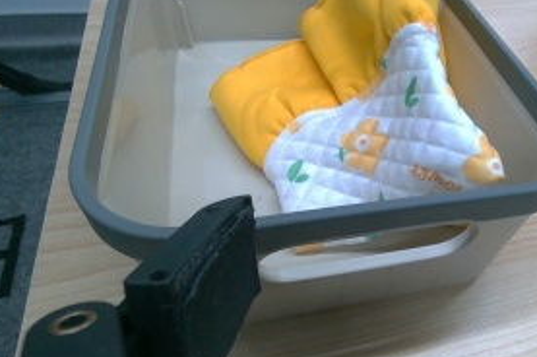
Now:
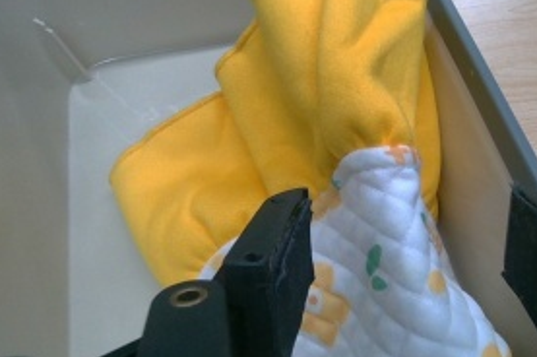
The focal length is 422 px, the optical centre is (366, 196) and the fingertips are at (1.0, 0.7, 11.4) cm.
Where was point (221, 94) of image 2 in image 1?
[301, 40]
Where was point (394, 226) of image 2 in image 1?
[425, 63]
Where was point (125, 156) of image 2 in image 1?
[226, 74]
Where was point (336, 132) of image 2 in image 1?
[392, 17]
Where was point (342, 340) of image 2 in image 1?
[383, 162]
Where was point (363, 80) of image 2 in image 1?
out of view
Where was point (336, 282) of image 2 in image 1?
[380, 127]
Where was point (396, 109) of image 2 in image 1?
[428, 7]
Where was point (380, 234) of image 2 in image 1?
[416, 70]
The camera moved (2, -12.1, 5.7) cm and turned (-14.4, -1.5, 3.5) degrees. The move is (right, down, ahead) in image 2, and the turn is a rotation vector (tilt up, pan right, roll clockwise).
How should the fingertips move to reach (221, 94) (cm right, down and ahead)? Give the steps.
Same point in image 1: (301, 40)
Lens distortion: small
Corrected for the turn = (301, 40) rotated by (14.4, 1.5, -3.5) degrees = (290, -90)
Shift in y = -90 − 94 = -184 px
Pixels from centre = -90 − 196 = -286 px
Depth = (focal length × move down − pixels from centre × move ahead) / shift = (422 × (-12.1) − (-286) × 5.7) / (-184) = (-5106.2 − (-1630.2)) / (-184) = -3476 / (-184) = 18.9 cm
Right of the camera = (x − centre x) × depth / focal length = (221 − 366) × 18.9 / 422 = -6.5 cm
Down from the camera = (y − centre y) × depth / focal length = (94 − 196) × 18.9 / 422 = -4.6 cm
From the fingertips = (right, down, depth) − fingertips = (-6.5, -4.6, 18.9) − (1.0, 0.7, 11.4) = (-7.5, -5.3, 7.5) cm
Between the fingers? no
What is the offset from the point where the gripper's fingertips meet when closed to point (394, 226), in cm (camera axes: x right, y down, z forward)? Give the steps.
Same point in image 1: (425, 63)
Lens distortion: small
Corrected for the turn = (425, 63) rotated by (14.4, 1.5, -3.5) degrees = (432, -72)
Shift in y = -72 − 226 = -298 px
Pixels from centre = -72 − 196 = -268 px
Depth = (focal length × move down − pixels from centre × move ahead) / shift = (422 × (-12.1) − (-268) × 5.7) / (-298) = (-5106.2 − (-1527.6)) / (-298) = -3578.6 / (-298) = 12.0 cm
Right of the camera = (x − centre x) × depth / focal length = (394 − 366) × 12.0 / 422 = 0.8 cm
Down from the camera = (y − centre y) × depth / focal length = (226 − 196) × 12.0 / 422 = 0.9 cm
From the fingertips = (right, down, depth) − fingertips = (0.8, 0.9, 12.0) − (1.0, 0.7, 11.4) = (-0.2, 0.2, 0.6) cm
Between the fingers? maybe
